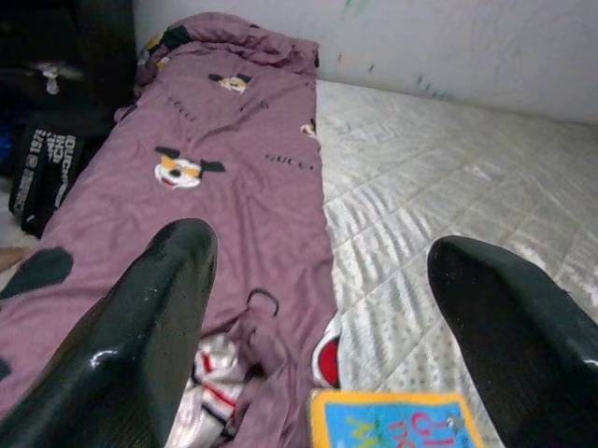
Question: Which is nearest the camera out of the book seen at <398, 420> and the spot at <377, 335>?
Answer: The nearer one is the book seen at <398, 420>.

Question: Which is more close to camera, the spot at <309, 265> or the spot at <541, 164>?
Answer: The spot at <309, 265> is closer.

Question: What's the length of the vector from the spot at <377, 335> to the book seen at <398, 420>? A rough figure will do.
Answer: I'd say 0.11m.

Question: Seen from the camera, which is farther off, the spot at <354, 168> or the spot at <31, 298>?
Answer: It's the spot at <354, 168>.

